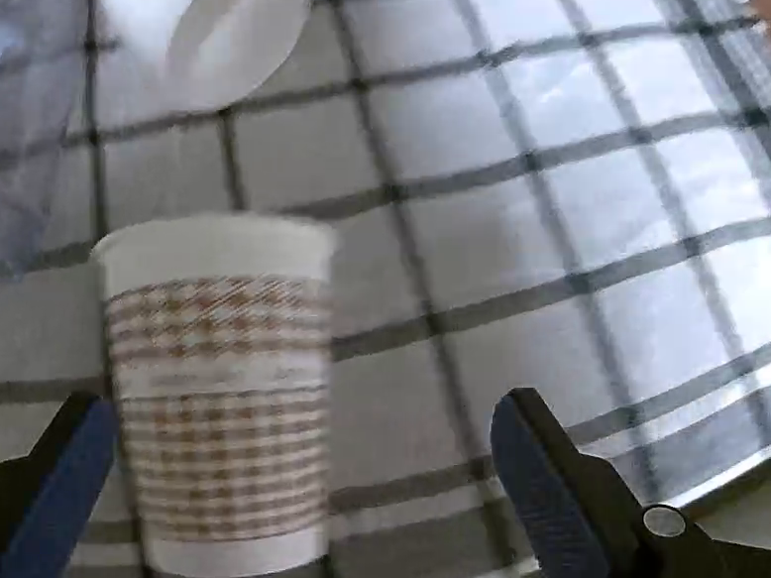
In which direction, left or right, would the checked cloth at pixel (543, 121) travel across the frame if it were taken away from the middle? Right.
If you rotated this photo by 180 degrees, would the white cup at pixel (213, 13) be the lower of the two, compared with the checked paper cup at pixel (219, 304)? Yes.
